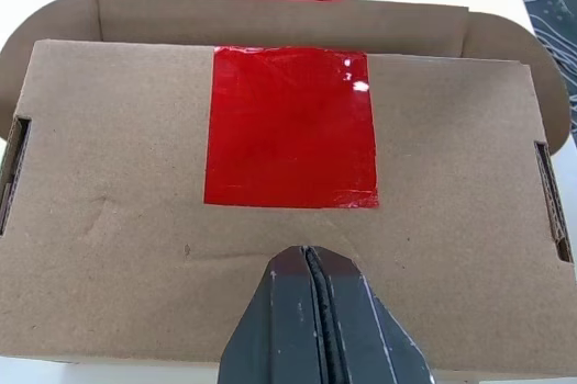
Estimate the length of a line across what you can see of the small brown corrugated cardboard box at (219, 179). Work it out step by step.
Actual span ≈ 14.4 cm
Edge pixels: (1, 170), (557, 194)
Span in pixels = sqrt((557 - 1)^2 + (194 - 170)^2) = 557 px
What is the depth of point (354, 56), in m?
0.124
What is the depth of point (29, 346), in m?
0.096
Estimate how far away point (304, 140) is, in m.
0.115
